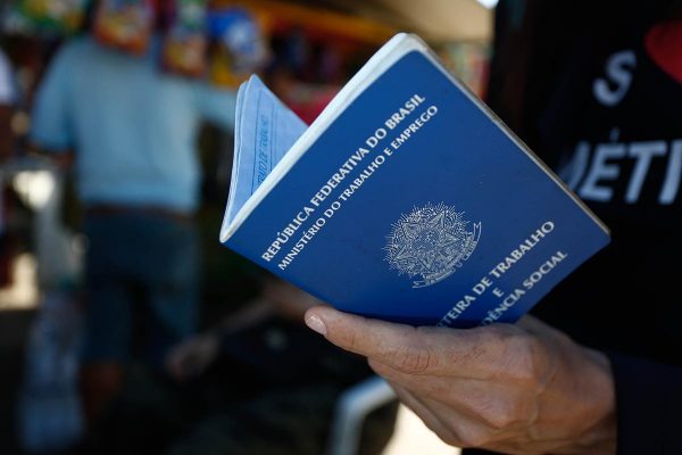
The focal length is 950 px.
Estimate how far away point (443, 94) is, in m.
1.078
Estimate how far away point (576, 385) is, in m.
1.201
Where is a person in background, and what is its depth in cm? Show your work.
Position in the image: (130, 196)
Endpoints: (109, 400), (123, 52)
Span in the image = sqrt((123 - 109)^2 + (400 - 52)^2) = 348 px
Physical span ≈ 104.4 cm
Distance = focal length * physical span / span in the image = 950 * 104.4 / 348 = 285.0 cm
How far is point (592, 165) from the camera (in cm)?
132.8
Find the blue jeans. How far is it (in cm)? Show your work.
Position in the image: (139, 284)
Endpoints: (124, 362), (148, 213)
Span in the image = sqrt((148 - 124)^2 + (362 - 213)^2) = 151 px
Physical span ≈ 45.5 cm
Distance = focal length * physical span / span in the image = 950 * 45.5 / 151 = 286.3 cm
